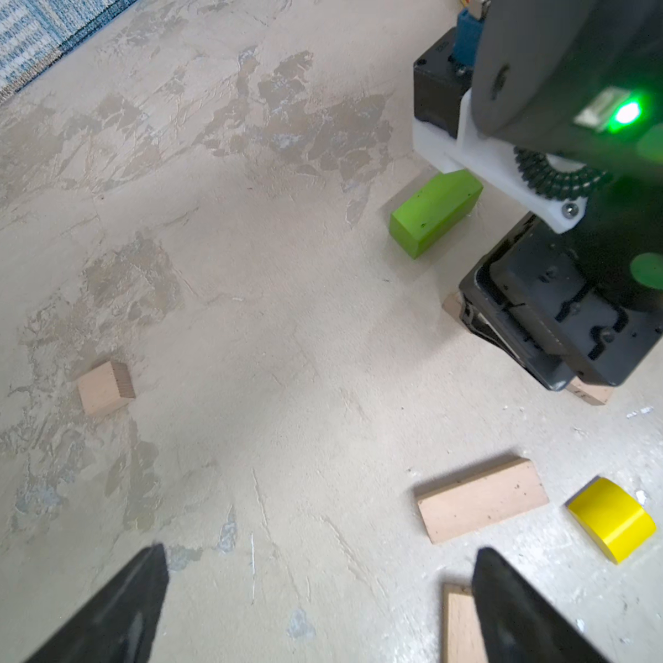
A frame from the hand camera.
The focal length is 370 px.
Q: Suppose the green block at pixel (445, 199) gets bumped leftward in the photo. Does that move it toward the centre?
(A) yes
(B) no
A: A
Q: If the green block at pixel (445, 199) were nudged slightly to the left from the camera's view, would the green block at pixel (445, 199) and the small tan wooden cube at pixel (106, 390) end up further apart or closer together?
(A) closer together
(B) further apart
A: A
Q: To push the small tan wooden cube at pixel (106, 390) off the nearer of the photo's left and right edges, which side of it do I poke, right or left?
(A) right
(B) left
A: A
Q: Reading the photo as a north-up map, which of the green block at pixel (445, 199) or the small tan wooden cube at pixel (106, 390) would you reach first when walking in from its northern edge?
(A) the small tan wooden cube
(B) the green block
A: B
